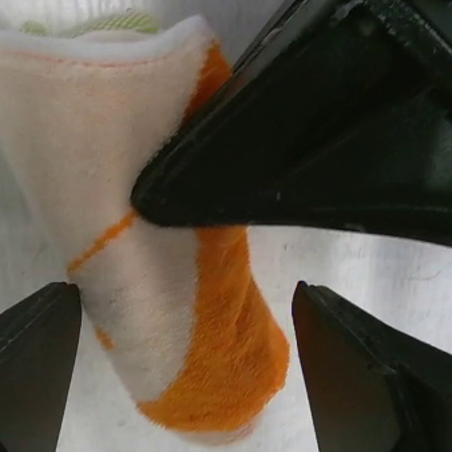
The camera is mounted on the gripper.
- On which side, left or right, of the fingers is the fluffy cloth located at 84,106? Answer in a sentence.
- Horizontally, the fluffy cloth located at 84,106 is offset from the gripper to the left.
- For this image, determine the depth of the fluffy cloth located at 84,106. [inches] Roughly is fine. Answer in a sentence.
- Seen from the camera, the fluffy cloth located at 84,106 lies at a depth of 5 in.
